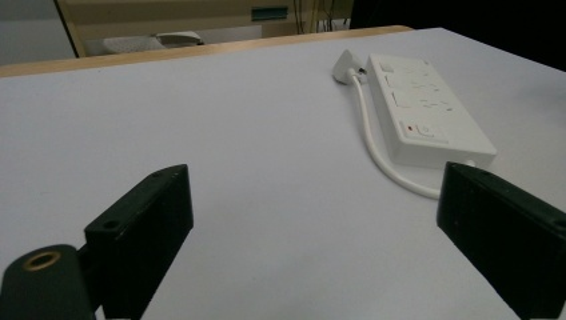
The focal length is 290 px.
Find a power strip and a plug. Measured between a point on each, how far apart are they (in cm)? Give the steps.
Power strip: pixel (433, 134), depth ≈ 26.1 cm
Plug: pixel (349, 63), depth ≈ 36.6 cm
Difference in the image plane ≈ 11.2 cm
Depth difference = 36.6 - 26.1 = 10.5 cm
Straight-line distance = sqrt(difference in the image plane^2 + depth difference^2) = sqrt(11.2^2 + 10.5^2) = 15.4 cm
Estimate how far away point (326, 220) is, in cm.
20.7
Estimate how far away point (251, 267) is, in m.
0.176
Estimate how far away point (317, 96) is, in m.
0.350
